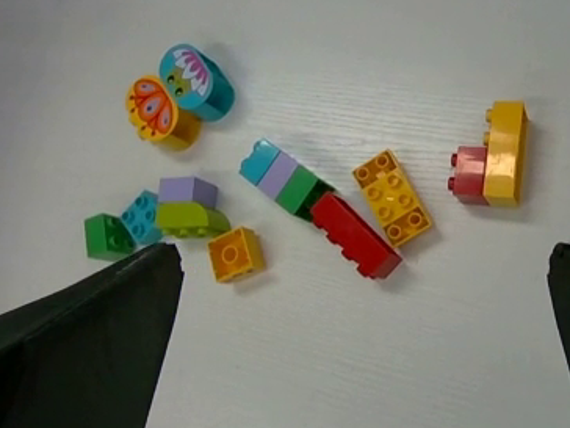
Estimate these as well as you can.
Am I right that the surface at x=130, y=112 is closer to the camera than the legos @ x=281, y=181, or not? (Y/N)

N.

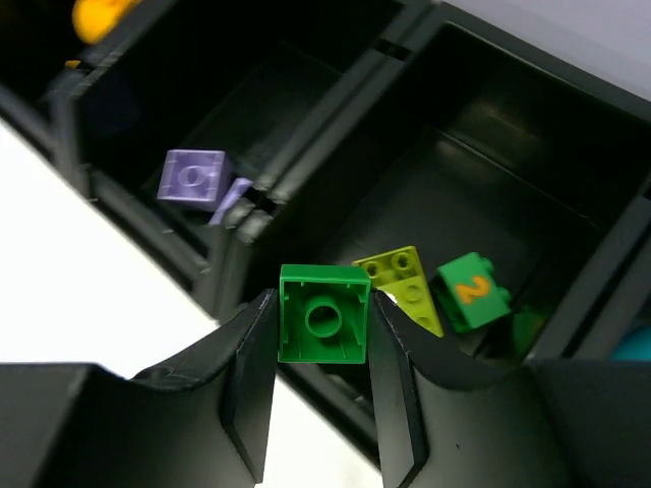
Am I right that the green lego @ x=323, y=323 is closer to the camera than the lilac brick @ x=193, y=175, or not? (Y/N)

Y.

